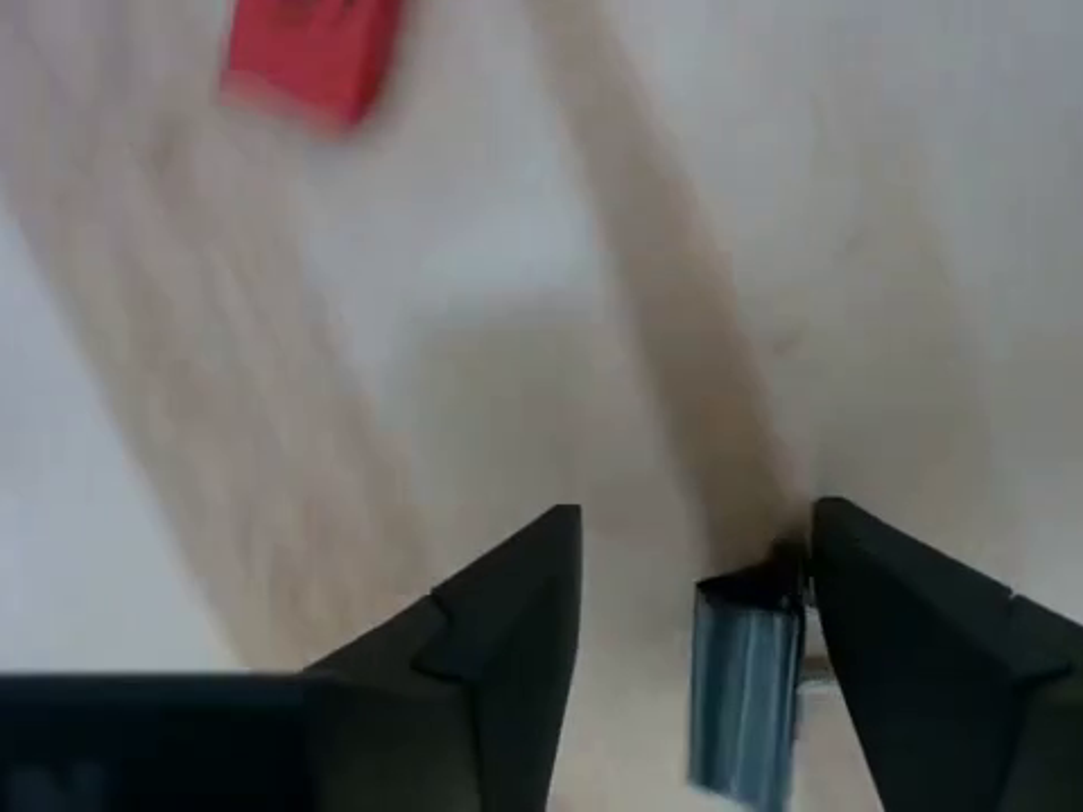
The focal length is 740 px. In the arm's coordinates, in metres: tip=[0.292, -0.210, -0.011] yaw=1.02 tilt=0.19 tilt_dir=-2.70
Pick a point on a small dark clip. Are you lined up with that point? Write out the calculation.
Small dark clip: at (742, 690)
Spot straight below the gripper: (701, 539)
Gap right in the picture: about 0.007 m
Gap up in the picture: about -0.017 m
Picture right, in the arm's axes = (cos(yaw), sin(yaw)) = (cos(1.02), sin(1.02)) = (0.523, 0.852)
Picture up, in the arm's axes = (-sin(yaw), cos(yaw)) = (-0.852, 0.523)
Move = gap right * picture right + gap up * picture up = 0.007 * (0.523, 0.852) + (-0.017) * (-0.852, 0.523) = (0.018, -0.003) m
New position = tip + move = (0.292, -0.210) + (0.018, -0.003) = (0.310, -0.213) m
Distance to move = sqrt(0.018^2 + (-0.003)^2) = 0.018 m
Lined up (within 0.02 m)? 0.018 < 0.02, so yes
